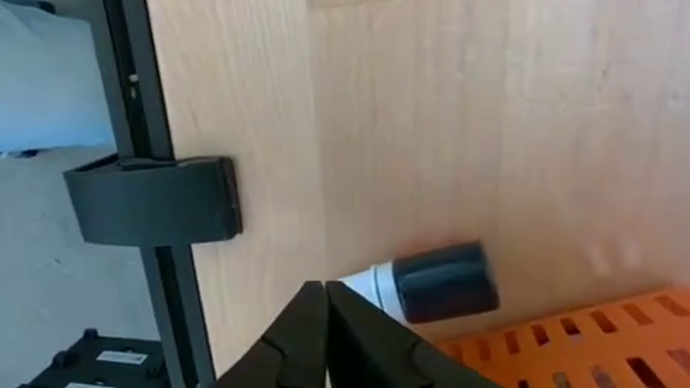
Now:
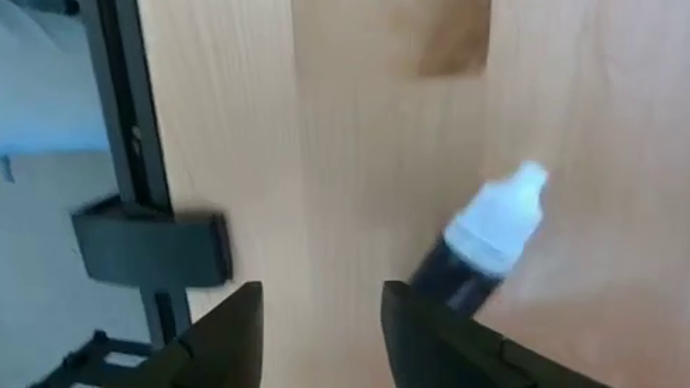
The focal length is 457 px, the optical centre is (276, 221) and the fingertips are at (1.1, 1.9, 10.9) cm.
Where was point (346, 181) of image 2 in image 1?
[362, 112]
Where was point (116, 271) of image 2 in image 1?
[114, 231]
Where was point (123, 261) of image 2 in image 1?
[122, 218]
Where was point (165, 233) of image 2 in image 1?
[168, 178]
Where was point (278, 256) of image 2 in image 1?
[291, 205]
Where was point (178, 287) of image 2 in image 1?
[182, 243]
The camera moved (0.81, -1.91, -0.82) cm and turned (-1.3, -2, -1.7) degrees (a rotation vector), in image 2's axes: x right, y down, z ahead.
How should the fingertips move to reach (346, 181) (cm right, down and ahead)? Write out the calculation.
In image 1: (362, 112)
Lens distortion: small
Without the rotation = (362, 112) rotated by (1.3, 2, 1.7) degrees = (383, 103)
Parallax in y = 103 - 181 = -78 px
Pixels from centre = 103 - 221 = -118 px
Depth = (focal length * move down - pixels from centre * move ahead) / parallax = (457 * (-1.91) - (-118) * (-0.82)) / (-78) = (-872.87 - 96.76) / (-78) = -969.63 / (-78) = 12.4 cm
Right of the camera = (x - centre x) * depth / focal length = (346 - 276) * 12.4 / 457 = 1.9 cm
Down from the camera = (y - centre y) * depth / focal length = (181 - 221) * 12.4 / 457 = -1.1 cm
From the fingertips = (right, down, depth) - fingertips = (1.9, -1.1, 12.4) - (1.1, 1.9, 10.9) = (0.8, -3.0, 1.5) cm
Between the fingers? no
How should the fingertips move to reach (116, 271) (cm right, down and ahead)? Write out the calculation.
In image 1: (114, 231)
Lens distortion: small
Without the rotation = (114, 231) rotated by (1.3, 2, 1.7) degrees = (132, 216)
Parallax in y = 216 - 271 = -55 px
Pixels from centre = 216 - 221 = -5 px
Depth = (focal length * move down - pixels from centre * move ahead) / parallax = (457 * (-1.91) - (-5) * (-0.82)) / (-55) = (-872.87 - 4.1) / (-55) = -876.97 / (-55) = 15.9 cm
Right of the camera = (x - centre x) * depth / focal length = (116 - 276) * 15.9 / 457 = -5.6 cm
Down from the camera = (y - centre y) * depth / focal length = (271 - 221) * 15.9 / 457 = 1.7 cm
From the fingertips = (right, down, depth) - fingertips = (-5.6, 1.7, 15.9) - (1.1, 1.9, 10.9) = (-6.7, -0.2, 5.0) cm
Between the fingers? no
